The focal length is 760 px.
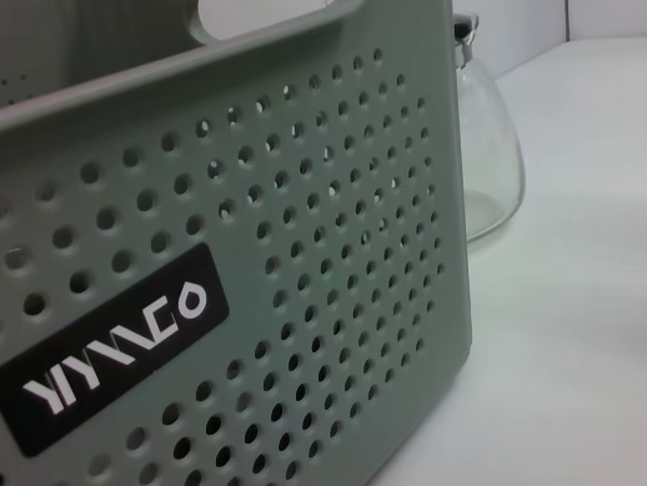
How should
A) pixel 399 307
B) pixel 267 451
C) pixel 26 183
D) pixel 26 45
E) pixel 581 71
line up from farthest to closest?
pixel 581 71 > pixel 26 45 > pixel 399 307 > pixel 267 451 > pixel 26 183

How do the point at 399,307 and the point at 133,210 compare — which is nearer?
the point at 133,210

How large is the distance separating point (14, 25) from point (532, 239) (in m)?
0.294

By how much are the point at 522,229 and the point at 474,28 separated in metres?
0.118

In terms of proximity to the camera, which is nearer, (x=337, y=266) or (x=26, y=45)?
(x=337, y=266)

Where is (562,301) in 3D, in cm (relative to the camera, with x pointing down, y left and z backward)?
(2.8, -11.3, -35.8)

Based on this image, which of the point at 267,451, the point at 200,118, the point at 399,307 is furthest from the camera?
the point at 399,307

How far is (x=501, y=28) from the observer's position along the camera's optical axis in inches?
30.19

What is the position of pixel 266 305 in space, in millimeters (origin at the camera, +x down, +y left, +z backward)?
(17, 15, -203)

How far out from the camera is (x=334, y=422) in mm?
234

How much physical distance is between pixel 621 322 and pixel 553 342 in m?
0.032

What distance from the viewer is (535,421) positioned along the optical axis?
0.283 meters

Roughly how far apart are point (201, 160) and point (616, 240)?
292mm

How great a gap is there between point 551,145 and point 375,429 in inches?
14.60

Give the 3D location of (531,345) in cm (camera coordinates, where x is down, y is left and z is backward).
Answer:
(4.5, -9.0, -32.9)

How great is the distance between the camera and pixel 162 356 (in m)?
0.179

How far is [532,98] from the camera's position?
2.252 feet

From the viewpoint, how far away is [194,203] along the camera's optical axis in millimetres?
180

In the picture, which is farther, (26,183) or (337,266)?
(337,266)

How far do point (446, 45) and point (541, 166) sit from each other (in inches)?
11.39

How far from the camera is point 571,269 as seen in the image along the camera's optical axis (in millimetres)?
385

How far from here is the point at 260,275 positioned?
20.0cm

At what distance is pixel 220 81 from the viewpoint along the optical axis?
0.594 feet
